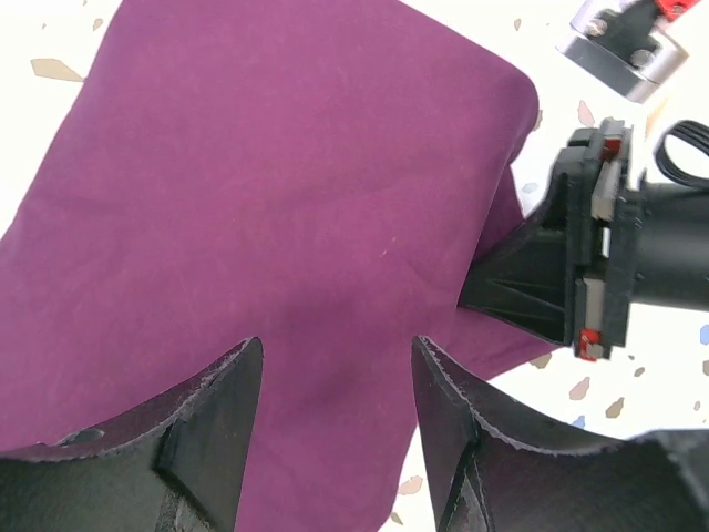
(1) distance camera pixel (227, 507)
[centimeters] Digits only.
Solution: 10.5
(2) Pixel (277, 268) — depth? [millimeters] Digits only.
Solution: 200
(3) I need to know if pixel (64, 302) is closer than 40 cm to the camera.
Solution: yes
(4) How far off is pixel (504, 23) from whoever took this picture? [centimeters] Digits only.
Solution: 29.1
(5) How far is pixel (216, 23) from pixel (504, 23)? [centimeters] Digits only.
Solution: 19.6
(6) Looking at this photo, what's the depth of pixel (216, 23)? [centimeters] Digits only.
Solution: 19.9
